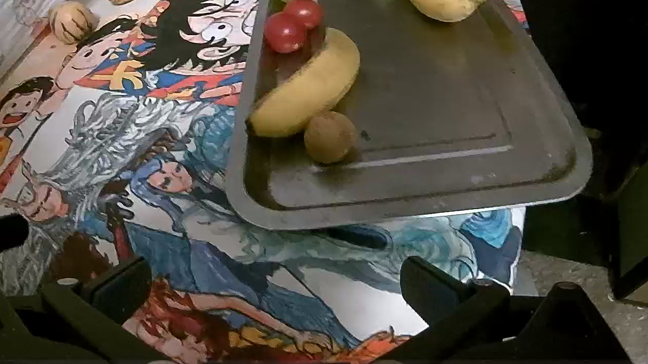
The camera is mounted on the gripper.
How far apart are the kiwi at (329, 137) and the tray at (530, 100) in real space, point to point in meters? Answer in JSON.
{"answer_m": 0.132}
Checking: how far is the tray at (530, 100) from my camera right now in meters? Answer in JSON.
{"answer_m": 0.200}
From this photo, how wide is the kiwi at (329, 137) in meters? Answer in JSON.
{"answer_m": 0.029}
